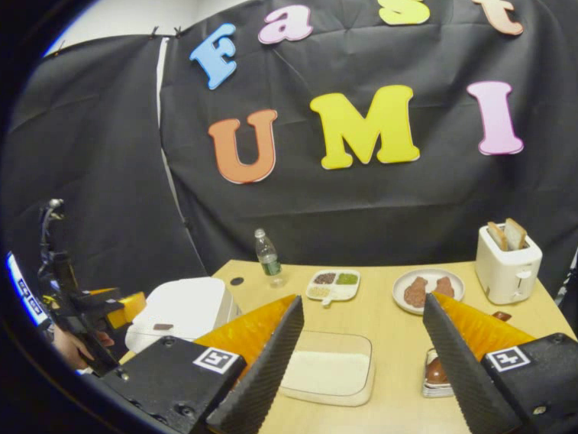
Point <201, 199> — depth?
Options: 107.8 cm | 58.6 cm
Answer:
107.8 cm
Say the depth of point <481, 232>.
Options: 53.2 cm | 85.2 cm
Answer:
53.2 cm
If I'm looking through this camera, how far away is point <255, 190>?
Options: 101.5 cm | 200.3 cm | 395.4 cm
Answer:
101.5 cm
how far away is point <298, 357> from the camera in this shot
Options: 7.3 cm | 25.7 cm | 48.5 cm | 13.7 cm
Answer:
48.5 cm
